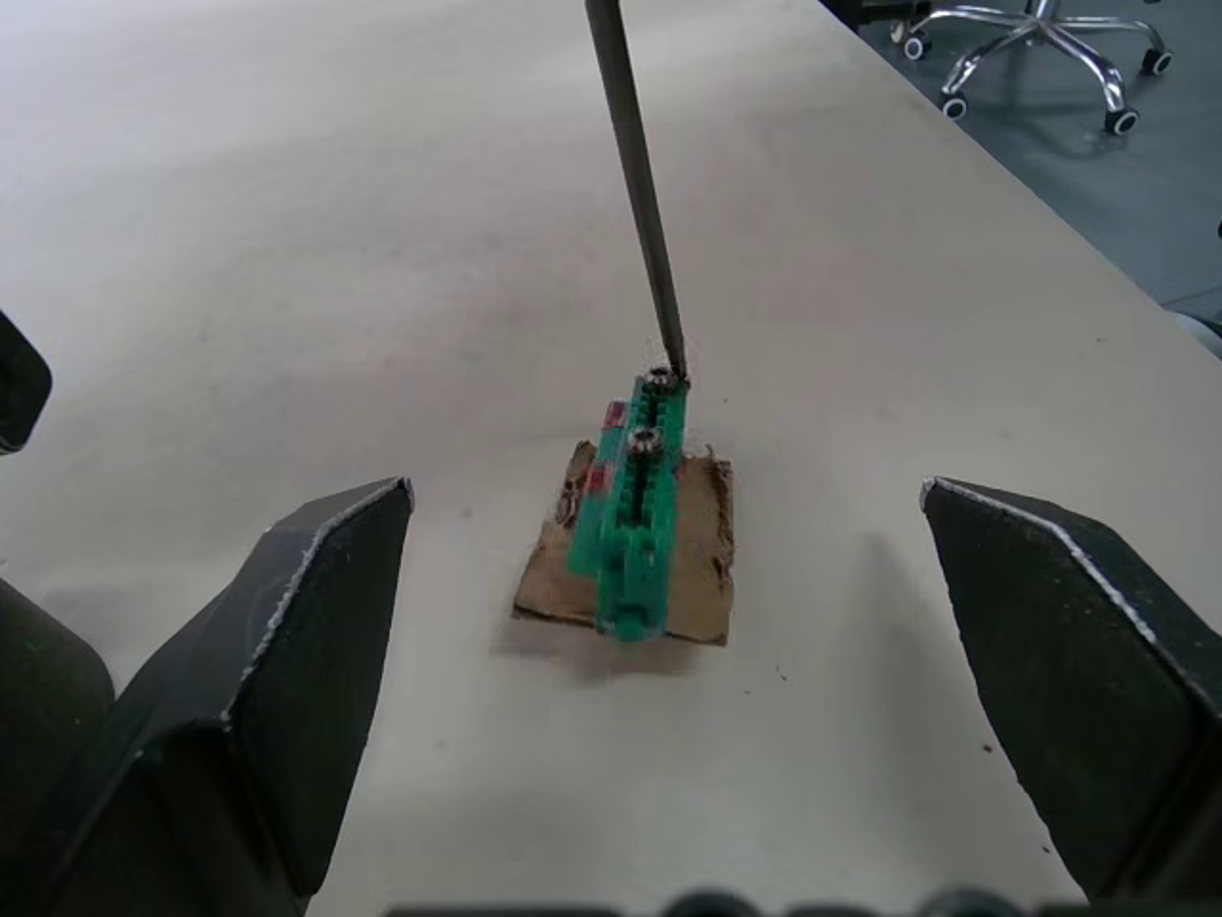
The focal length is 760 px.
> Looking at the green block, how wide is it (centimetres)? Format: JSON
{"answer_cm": 1.3}
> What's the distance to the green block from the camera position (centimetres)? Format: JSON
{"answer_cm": 9.5}
